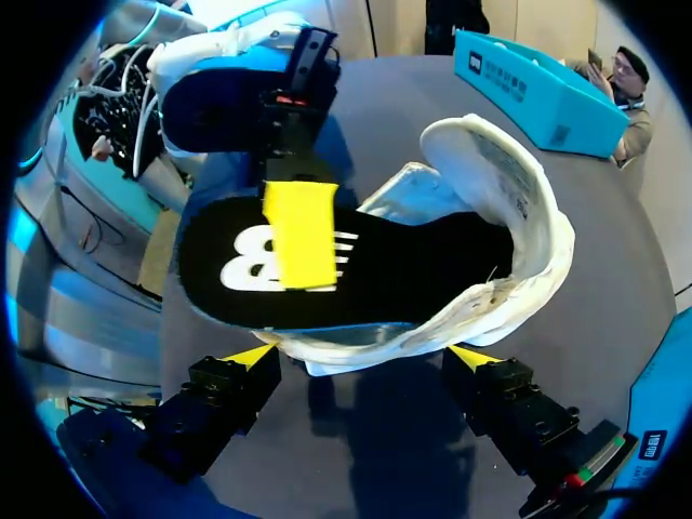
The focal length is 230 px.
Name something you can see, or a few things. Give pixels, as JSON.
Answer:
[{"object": "insole", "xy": [411, 265]}]

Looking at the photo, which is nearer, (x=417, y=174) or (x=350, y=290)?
(x=350, y=290)

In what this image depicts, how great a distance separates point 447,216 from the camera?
5.19 inches

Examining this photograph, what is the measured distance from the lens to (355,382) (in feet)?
0.591

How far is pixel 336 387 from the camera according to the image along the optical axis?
0.180 metres

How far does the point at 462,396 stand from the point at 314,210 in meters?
0.110

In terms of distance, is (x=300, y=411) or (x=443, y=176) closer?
(x=443, y=176)

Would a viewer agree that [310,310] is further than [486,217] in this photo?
No

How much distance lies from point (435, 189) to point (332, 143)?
0.257 meters

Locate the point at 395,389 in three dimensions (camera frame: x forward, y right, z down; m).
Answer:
(0.173, 0.029, 0.106)

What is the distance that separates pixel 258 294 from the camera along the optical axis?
0.246 feet

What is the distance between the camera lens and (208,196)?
31.7cm

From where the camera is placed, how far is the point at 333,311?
0.280 ft

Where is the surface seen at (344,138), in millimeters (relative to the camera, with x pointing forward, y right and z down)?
(314, -27, -197)

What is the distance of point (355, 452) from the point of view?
0.152 meters

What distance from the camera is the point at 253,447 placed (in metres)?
0.159

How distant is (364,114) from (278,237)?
0.371 meters

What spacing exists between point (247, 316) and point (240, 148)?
0.376 ft
